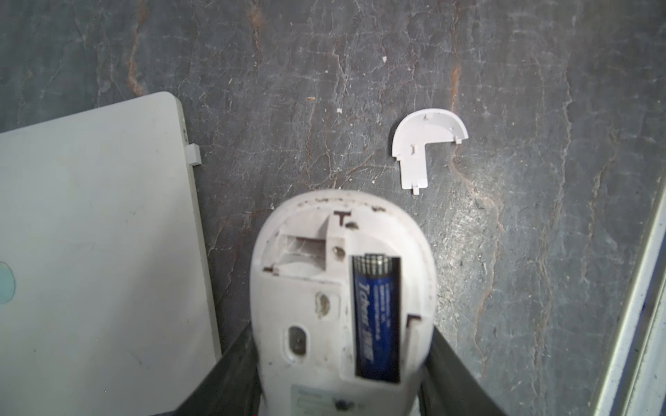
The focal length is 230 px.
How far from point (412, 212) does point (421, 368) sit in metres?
0.112

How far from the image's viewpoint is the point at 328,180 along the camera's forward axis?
0.583 ft

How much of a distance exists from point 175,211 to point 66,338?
0.112m

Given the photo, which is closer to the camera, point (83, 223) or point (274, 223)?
point (274, 223)

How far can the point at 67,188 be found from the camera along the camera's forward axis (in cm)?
17.6

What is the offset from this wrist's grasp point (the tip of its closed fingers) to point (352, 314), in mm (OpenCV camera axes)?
(5, -18, -24)

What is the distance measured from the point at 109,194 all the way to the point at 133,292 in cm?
7.0

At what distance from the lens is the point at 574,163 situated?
171 millimetres

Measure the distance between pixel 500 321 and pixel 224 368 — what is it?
0.178 metres

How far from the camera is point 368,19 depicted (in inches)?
7.42

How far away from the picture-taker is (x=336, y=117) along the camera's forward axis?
18.2 centimetres

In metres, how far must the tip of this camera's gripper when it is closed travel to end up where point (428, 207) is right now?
0.113

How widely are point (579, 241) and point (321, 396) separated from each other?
203 millimetres

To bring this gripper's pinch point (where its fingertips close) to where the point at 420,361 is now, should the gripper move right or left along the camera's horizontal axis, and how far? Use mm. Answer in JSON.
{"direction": "right", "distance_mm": 26}

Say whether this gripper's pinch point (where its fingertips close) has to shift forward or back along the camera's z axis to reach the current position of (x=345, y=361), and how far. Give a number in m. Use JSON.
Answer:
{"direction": "back", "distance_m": 0.023}

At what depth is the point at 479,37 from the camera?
18.3 centimetres

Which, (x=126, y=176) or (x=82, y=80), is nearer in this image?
(x=126, y=176)

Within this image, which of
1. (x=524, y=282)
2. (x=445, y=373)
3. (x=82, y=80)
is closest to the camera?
(x=445, y=373)

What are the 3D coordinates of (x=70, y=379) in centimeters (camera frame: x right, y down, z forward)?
(-18.7, 11.7, 16.4)

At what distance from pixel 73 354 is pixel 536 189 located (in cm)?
35.0

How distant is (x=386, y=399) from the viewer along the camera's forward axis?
0.073 meters

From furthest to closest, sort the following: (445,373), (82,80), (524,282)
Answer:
(82,80)
(524,282)
(445,373)

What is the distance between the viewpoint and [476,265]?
16.7 centimetres

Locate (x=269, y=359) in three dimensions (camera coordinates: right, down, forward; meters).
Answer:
(-0.022, 0.048, 0.075)

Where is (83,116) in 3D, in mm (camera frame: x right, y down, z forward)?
(-195, -62, 179)

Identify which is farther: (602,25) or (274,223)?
(602,25)

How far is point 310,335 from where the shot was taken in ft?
0.235
